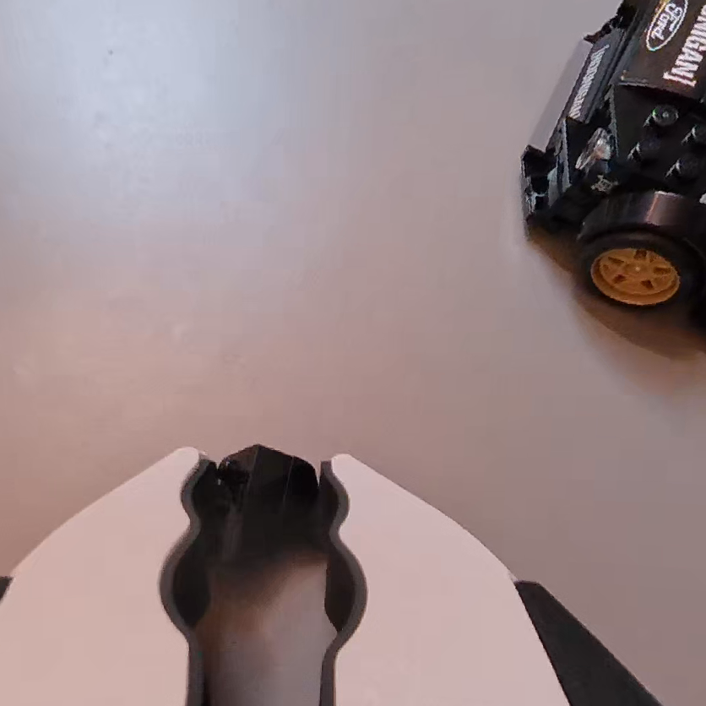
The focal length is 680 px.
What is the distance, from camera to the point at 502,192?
0.589 ft

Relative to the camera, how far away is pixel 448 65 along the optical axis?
19.2cm

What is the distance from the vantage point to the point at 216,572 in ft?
0.439

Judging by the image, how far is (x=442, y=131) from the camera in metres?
0.184

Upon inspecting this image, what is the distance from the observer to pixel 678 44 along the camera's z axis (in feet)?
0.520

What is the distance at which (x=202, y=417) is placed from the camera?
14.7 cm

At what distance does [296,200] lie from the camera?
6.77 inches

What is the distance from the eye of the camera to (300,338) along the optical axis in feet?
0.518

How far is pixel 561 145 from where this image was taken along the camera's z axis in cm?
17.1
